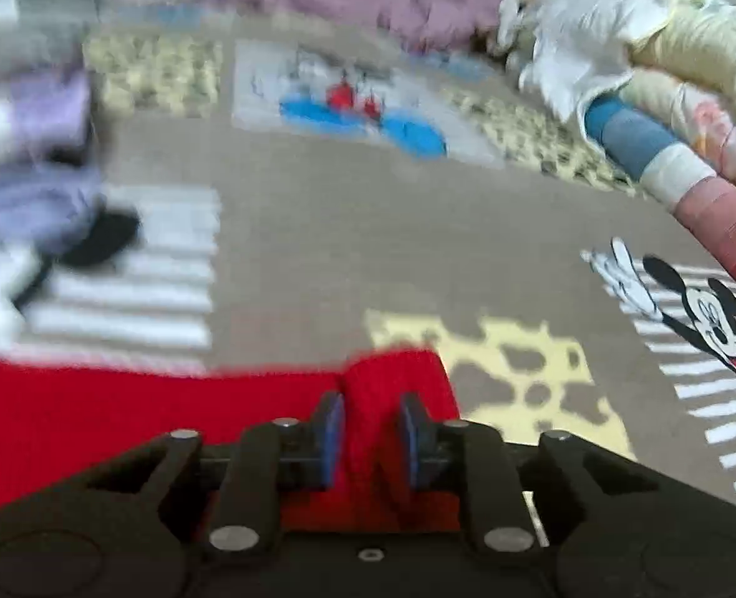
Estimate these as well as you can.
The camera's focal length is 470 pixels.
Please estimate how far the surface at <591, 167> lies from the surface at <634, 570>.
Around 0.674m.
camera to the surface at <329, 559> distance pls
Around 0.057m.
what is distance of the surface at <591, 167> to the camera
Around 0.607m.
